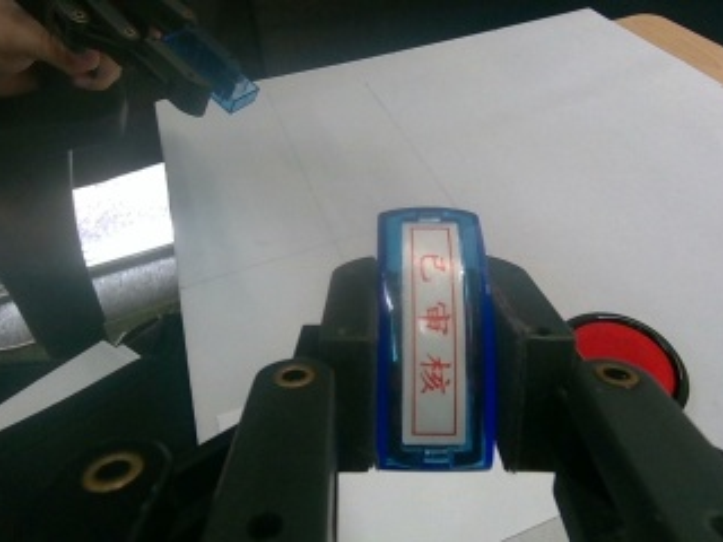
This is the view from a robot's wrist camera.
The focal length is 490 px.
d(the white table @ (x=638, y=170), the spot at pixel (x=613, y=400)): 0.364 meters
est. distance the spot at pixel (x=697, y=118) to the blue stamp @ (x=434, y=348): 0.441 meters
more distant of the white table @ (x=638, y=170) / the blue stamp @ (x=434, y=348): the white table
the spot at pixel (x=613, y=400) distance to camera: 0.063 meters
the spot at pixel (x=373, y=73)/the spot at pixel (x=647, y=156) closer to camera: the spot at pixel (x=647, y=156)
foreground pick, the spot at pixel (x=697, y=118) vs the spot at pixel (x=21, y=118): the spot at pixel (x=21, y=118)
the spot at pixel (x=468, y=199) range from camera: 0.359 meters
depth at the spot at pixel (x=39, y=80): 0.340 meters
